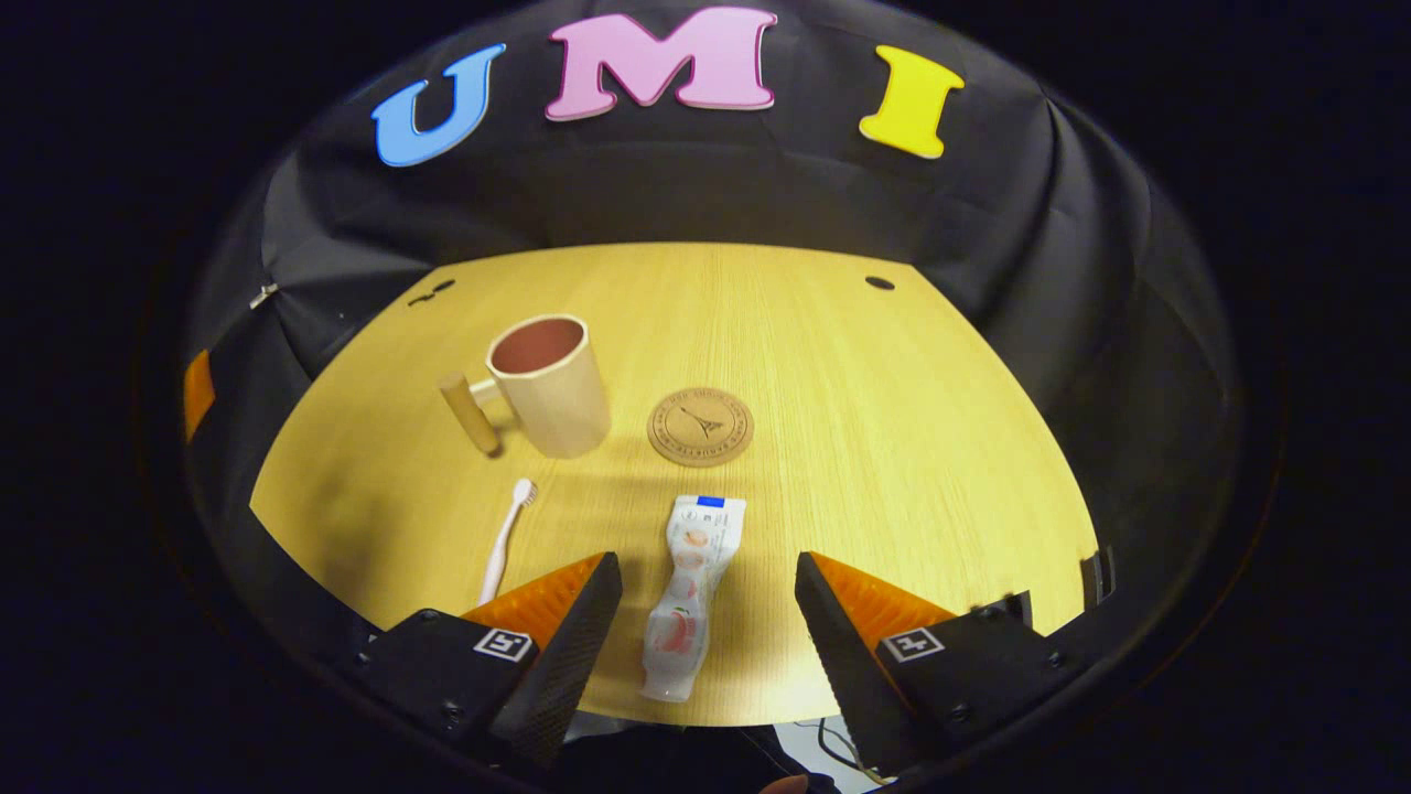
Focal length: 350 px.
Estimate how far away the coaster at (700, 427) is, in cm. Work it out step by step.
True span ~ 9.4 cm
Edges: (647, 427), (753, 427)
Span in the image = 753 - 647 = 106 px
Distance = focal length * true span / span in the image = 350 * 9.4 / 106 = 31.0 cm
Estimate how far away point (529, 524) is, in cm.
23.5
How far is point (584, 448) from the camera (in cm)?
28.2
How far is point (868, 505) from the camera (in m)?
0.248
